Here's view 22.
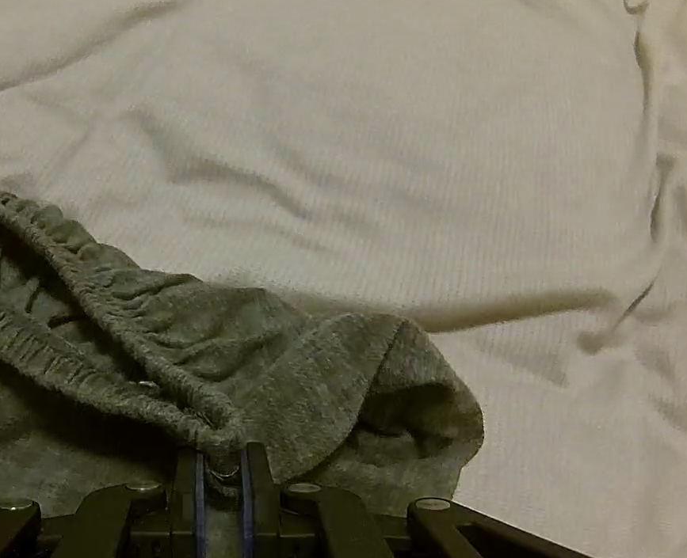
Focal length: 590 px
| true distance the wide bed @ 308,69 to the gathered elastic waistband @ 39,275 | 7 inches |
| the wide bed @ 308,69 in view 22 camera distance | 11 inches |
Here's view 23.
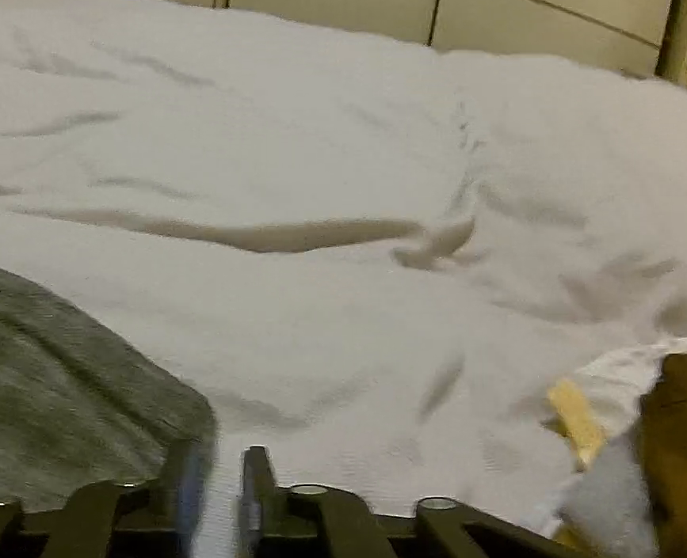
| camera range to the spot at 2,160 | 14 inches |
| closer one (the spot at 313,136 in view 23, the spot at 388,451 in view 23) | The spot at 388,451 in view 23 |
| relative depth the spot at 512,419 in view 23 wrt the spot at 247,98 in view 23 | -14 inches |
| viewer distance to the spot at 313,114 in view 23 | 22 inches |
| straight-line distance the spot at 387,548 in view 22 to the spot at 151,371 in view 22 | 3 inches |
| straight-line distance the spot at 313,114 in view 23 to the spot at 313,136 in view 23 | 3 inches |
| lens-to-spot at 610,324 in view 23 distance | 12 inches |
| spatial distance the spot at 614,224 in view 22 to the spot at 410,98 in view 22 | 4 inches |
